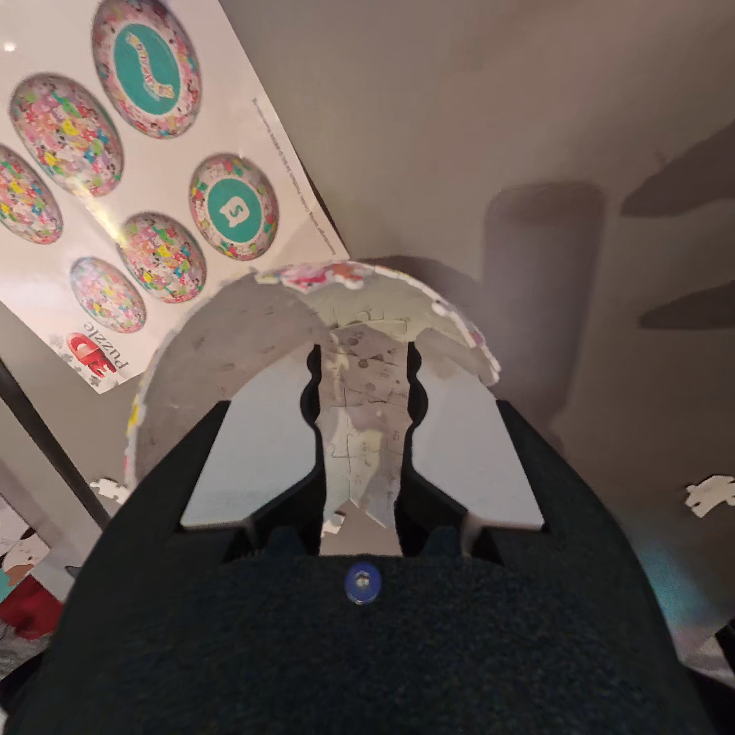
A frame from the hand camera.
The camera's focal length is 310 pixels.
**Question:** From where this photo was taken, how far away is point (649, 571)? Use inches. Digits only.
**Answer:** 9.8

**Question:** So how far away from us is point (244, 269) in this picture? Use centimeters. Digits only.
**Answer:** 16.3

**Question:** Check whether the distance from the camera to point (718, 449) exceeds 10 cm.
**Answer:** Yes

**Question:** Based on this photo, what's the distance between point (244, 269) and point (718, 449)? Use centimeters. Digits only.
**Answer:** 29.5

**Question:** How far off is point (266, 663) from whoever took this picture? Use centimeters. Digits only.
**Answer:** 4.1

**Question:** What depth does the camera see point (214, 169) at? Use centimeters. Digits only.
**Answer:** 14.2

